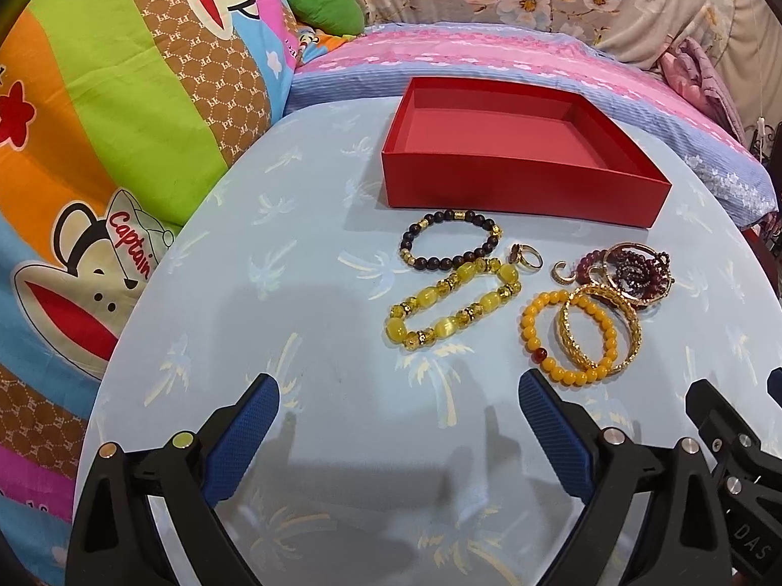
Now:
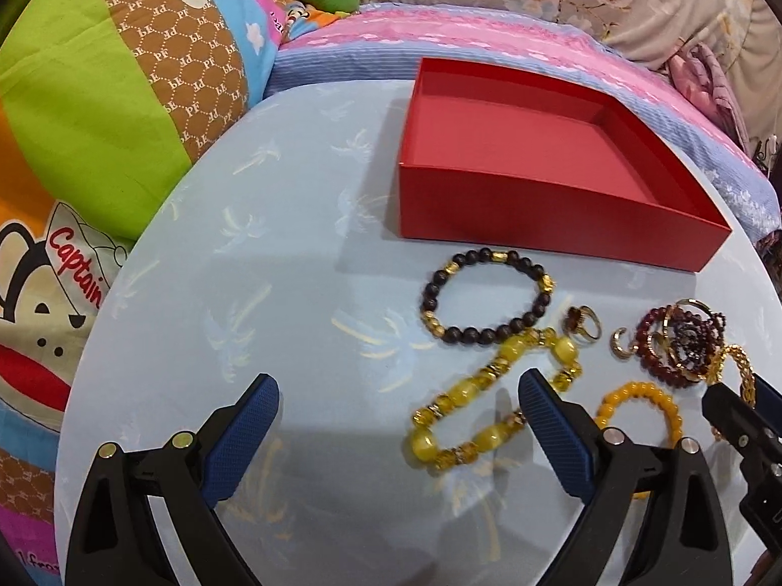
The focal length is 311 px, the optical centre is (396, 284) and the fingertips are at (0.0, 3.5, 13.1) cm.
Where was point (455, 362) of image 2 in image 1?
[423, 280]
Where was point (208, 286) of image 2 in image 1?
[249, 244]
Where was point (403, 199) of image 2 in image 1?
[387, 178]
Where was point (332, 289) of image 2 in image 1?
[339, 240]
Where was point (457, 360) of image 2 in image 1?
[424, 279]
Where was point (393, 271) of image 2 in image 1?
[383, 228]
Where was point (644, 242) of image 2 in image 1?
[592, 201]
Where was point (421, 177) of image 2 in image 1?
[399, 160]
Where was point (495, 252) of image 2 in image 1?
[456, 212]
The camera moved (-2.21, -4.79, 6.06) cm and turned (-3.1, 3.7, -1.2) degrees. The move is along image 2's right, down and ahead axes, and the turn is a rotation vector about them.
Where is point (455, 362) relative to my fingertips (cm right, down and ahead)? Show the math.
In image 1: (423, 280)
Lens distortion: small
Without the rotation = (423, 280) rotated by (3.1, -3.7, 1.2) degrees = (403, 264)
Parallax in y = 264 - 362 = -98 px
Pixels from centre = 264 - 284 = -20 px
Depth = (focal length * move down - pixels from centre * move ahead) / parallax = (311 * (-4.79) - (-20) * 6.06) / (-98) = (-1489.69 - (-121.2)) / (-98) = -1368.49 / (-98) = 14.0 cm
Right of the camera ~ 2.8 cm
Down from the camera ~ 3.6 cm
Offset = (right, down, depth) - fingertips = (2.8, 3.6, 14.0) - (0.0, 3.5, 13.1) = (2.8, 0.1, 0.9) cm
Between the fingers? maybe
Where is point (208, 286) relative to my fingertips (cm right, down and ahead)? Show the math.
In image 1: (249, 244)
Lens distortion: too large to triangulate
Estimated depth ~ 15.9 cm
Right of the camera ~ -11.0 cm
Down from the camera ~ 0.1 cm
Offset = (right, down, depth) - fingertips = (-11.0, 0.1, 15.9) - (0.0, 3.5, 13.1) = (-11.0, -3.4, 2.8) cm
Between the fingers? no
